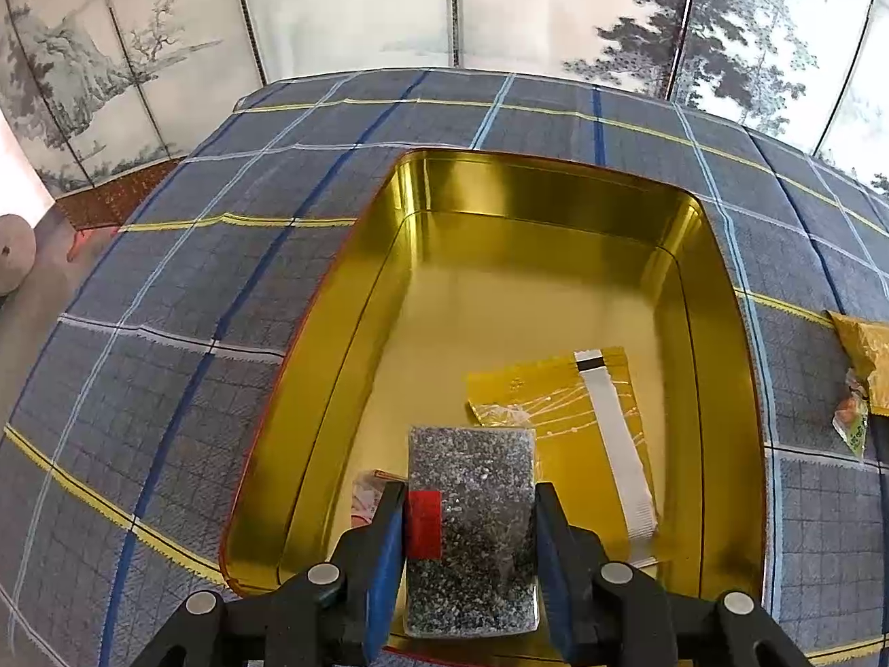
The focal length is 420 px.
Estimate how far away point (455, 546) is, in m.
0.100
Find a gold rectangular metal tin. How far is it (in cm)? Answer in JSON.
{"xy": [309, 388], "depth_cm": 16.0}
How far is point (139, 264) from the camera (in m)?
0.248
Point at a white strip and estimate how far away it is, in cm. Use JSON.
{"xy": [614, 431], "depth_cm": 15.6}
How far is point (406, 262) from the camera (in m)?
0.229
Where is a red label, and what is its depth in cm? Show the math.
Pixel: (424, 525)
Opposite edges: (422, 489), (422, 559)
Apparent span = 559 - 489 = 70 px
Physical span ≈ 1.8 cm
Distance from the camera = focal length · physical span / apparent span = 420 · 1.8 / 70 = 10.8 cm
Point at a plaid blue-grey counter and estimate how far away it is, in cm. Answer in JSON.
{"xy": [153, 306], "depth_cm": 22.3}
